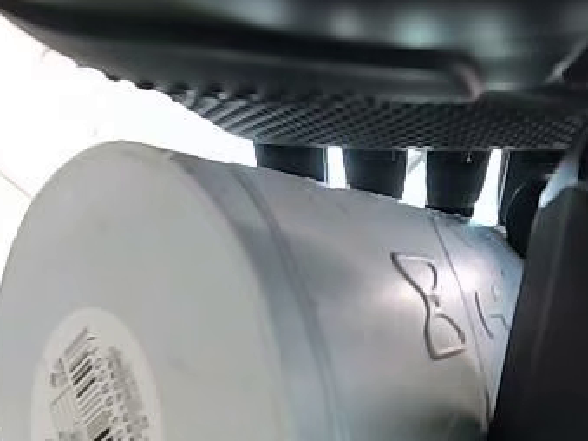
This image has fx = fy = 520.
**Along the viewing direction, how far away is the pale grey cup at (235, 412)?**
5.6 centimeters

**What's the distance between the point at (137, 422) and the pale grey cup at (235, 412)?**
1.7 centimeters

**Is the point at (346, 311) nearer than 3 centimeters to the camera or not?**
no

**Q: distance between the point at (186, 89) and the point at (108, 335)?**
3.2 centimeters

**Need depth of the point at (455, 363) from the camera.**
6.7 centimeters

**how far away is the point at (169, 417) from the point at (346, 311)**
2.4 centimeters

**Distance of the point at (186, 89) from camera < 2.9 centimeters?**
no

